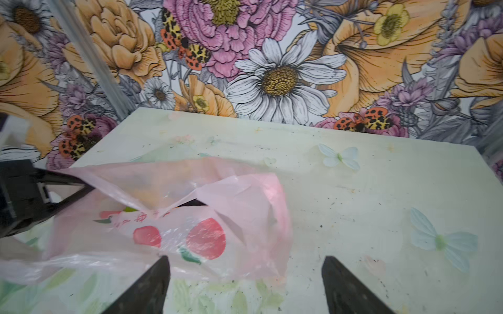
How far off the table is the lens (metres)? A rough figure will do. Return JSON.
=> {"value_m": 0.36}
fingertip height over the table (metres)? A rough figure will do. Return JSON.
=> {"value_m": 0.26}
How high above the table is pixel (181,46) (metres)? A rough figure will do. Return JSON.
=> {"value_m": 0.21}
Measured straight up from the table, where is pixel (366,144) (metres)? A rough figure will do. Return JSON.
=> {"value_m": 0.00}
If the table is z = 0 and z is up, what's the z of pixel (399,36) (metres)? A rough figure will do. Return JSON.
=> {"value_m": 0.23}
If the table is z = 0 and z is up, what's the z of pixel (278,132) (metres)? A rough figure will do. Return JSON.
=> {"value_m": 0.00}
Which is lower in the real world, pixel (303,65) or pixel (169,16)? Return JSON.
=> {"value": "pixel (303,65)"}
